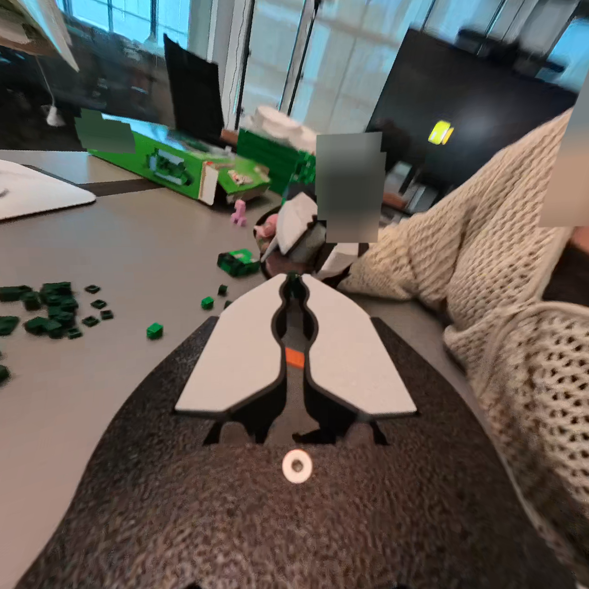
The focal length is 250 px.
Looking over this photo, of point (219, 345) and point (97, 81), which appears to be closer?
point (219, 345)

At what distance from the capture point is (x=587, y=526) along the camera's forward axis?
0.550 feet

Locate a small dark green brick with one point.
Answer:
(292, 284)

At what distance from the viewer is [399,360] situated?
7.8cm

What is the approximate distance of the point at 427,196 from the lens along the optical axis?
3429mm

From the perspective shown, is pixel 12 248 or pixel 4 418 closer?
pixel 4 418

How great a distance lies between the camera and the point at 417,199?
3.572 m

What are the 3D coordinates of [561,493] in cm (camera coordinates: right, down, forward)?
(19.6, 14.6, 18.2)

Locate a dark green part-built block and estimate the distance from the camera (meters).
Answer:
[239, 262], 0.315 meters

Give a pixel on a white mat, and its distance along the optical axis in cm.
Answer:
(38, 191), 32.5 cm

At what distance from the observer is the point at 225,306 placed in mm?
256

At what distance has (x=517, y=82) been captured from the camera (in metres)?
2.118

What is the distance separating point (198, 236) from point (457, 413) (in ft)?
1.254

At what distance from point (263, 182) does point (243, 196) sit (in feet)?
0.306

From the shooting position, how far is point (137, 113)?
9.806 feet

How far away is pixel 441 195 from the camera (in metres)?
2.647

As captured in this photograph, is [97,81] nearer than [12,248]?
No

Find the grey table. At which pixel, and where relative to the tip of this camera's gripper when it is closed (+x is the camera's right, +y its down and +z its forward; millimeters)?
[127, 242], offset (-205, -55, 159)

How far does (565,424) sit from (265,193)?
716 mm

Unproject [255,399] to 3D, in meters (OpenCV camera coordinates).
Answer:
(-0.010, 0.028, 0.066)

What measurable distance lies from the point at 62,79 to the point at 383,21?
371.0cm

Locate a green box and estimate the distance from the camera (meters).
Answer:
(178,165), 0.467 meters
